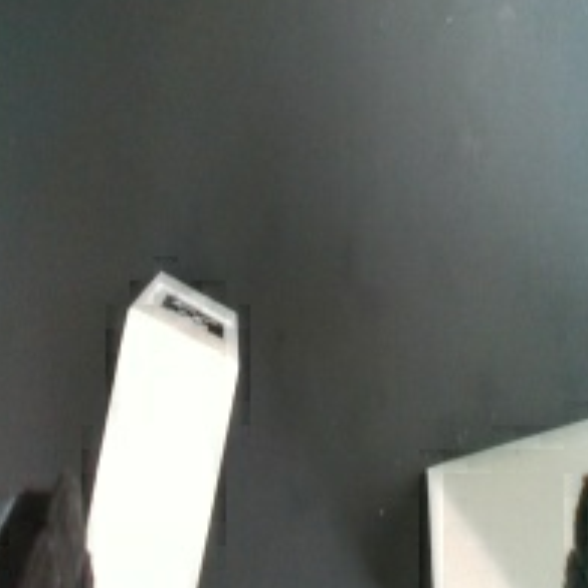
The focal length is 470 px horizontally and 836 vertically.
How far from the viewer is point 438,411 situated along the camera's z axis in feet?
0.657

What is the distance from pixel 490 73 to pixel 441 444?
0.291ft

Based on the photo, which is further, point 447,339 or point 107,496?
point 447,339

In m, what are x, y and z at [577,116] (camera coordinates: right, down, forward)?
(0.120, -0.042, 0.199)

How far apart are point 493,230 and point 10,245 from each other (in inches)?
7.37

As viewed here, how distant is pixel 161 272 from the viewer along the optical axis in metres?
0.182

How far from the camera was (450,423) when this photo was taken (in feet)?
0.660

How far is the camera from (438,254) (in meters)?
0.196

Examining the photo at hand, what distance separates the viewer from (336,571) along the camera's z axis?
0.199m

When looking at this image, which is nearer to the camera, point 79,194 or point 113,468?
point 113,468

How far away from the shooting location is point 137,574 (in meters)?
0.132

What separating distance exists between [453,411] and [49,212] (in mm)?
165

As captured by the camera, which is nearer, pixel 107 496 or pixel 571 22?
pixel 107 496

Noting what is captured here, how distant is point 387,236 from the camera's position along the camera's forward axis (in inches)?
7.57

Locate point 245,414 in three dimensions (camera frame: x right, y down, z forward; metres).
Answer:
(-0.019, 0.027, 0.190)

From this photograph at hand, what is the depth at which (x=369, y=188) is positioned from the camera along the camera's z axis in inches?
7.48

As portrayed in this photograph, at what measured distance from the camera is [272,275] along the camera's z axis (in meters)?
0.188

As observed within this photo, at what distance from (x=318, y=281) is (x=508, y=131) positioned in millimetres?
87

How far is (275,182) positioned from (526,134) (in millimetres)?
105

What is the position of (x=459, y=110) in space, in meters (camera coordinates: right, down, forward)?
(0.068, -0.042, 0.193)

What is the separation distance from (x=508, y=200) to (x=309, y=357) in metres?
0.091
